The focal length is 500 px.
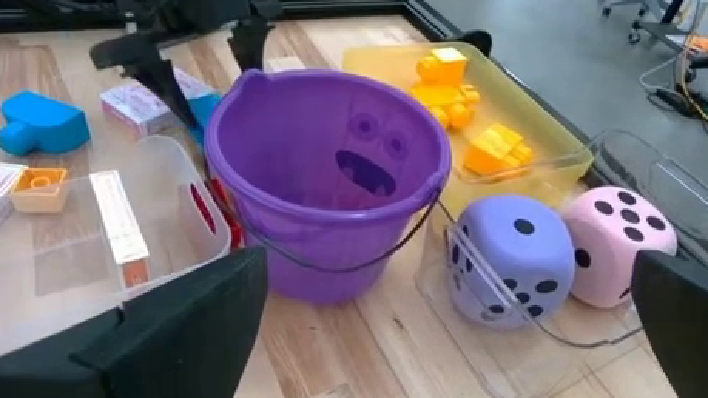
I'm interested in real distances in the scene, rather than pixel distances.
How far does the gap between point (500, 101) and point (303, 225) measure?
393 mm

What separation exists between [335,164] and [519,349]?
21.9 centimetres

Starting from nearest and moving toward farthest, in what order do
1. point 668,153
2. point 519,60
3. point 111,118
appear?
point 111,118 < point 668,153 < point 519,60

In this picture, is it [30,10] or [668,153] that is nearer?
[30,10]

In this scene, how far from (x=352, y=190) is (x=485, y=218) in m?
0.13

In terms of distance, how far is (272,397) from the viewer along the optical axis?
1.146ft

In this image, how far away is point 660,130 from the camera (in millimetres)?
2428

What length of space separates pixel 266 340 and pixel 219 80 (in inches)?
14.04

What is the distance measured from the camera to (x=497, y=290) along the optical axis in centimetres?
31.2

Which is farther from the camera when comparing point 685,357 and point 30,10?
point 30,10

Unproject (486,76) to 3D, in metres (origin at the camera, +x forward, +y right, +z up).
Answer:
(0.618, 0.169, 0.156)

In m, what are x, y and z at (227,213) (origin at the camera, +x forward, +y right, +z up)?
(0.364, -0.087, -0.010)

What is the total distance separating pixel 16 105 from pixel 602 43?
133.69 inches

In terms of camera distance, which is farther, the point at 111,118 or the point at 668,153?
the point at 668,153

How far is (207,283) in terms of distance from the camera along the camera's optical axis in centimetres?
8.8

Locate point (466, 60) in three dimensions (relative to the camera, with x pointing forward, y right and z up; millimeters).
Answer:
(620, 144, 175)

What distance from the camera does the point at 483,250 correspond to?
36.7cm

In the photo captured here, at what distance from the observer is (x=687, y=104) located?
2.59 meters

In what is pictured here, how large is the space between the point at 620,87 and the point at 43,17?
284.6 centimetres

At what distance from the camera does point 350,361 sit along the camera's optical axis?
14.73 inches

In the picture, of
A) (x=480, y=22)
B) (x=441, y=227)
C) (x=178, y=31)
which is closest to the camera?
(x=441, y=227)

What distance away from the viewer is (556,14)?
3.38m

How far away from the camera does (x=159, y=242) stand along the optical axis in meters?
0.43
